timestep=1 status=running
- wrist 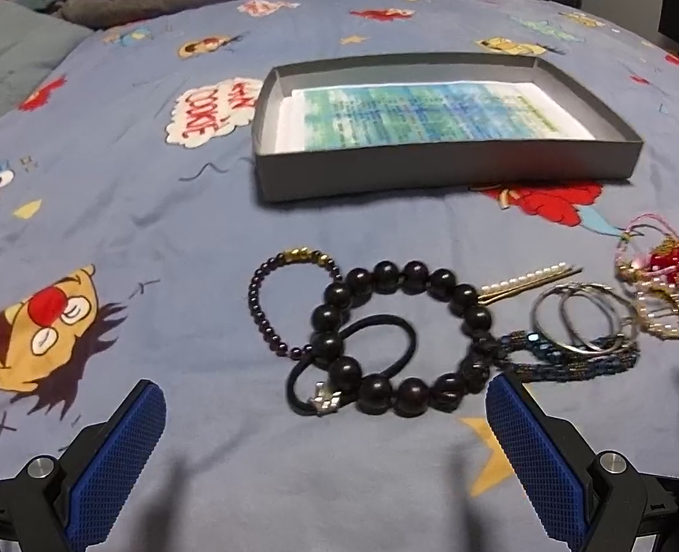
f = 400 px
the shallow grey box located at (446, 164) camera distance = 0.24 m.
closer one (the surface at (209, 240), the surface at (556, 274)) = The surface at (556, 274).
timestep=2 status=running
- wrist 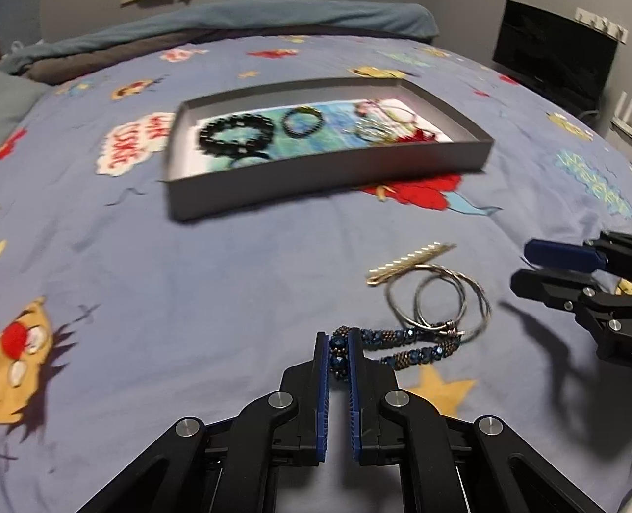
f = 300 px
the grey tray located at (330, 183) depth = 0.23 m.
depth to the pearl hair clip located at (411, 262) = 0.18 m.
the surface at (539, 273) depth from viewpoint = 0.13 m.
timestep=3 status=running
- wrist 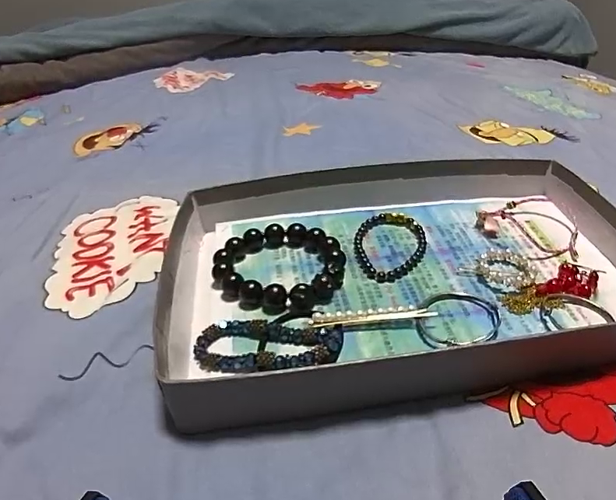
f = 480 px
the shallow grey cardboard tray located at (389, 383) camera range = 0.20 m.
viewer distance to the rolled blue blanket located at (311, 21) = 1.04 m.
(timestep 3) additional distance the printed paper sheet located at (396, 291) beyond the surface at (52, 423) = 0.08 m.
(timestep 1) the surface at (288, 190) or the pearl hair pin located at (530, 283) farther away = The surface at (288, 190).
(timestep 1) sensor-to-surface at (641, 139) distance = 0.23 m.
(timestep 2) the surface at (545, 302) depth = 0.13 m.
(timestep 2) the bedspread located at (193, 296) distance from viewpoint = 0.16 m.
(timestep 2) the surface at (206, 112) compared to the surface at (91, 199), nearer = The surface at (91, 199).
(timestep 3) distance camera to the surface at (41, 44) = 0.93 m.
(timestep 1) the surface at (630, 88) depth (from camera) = 0.40 m.
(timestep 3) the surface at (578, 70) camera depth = 1.00 m.
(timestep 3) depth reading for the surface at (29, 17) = 1.77 m.
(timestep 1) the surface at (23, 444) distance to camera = 0.14 m.
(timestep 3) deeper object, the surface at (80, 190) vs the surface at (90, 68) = The surface at (90, 68).
